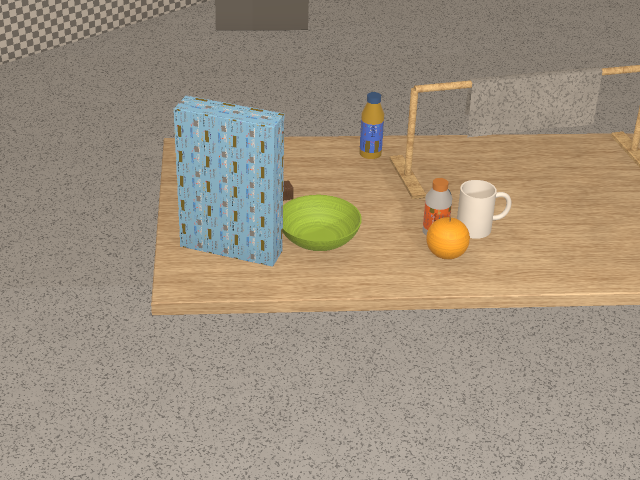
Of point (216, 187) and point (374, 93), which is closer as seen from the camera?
point (216, 187)

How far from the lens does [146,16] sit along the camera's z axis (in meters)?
4.973

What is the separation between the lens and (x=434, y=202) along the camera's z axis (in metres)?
2.221

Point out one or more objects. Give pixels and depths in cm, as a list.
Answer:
- mug (479,207): 222.7 cm
- bottle (437,203): 221.9 cm

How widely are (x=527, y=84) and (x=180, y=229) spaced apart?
77.2 cm

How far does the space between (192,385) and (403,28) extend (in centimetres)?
240.6

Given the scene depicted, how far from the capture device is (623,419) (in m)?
3.031

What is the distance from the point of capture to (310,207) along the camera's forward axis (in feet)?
7.510

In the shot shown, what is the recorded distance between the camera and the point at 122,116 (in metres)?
4.280

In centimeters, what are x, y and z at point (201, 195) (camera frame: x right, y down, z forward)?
(-21.8, -8.2, 213.2)

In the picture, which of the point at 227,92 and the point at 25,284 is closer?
the point at 25,284

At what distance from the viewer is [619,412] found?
3.052 m

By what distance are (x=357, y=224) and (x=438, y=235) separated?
16.5cm

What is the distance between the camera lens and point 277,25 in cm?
491.9

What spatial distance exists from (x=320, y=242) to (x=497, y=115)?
508 mm

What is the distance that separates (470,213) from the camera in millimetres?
2240

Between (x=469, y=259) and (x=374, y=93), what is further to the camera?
(x=374, y=93)

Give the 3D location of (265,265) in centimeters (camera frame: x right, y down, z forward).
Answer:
(-10.2, 4.8, 217.5)
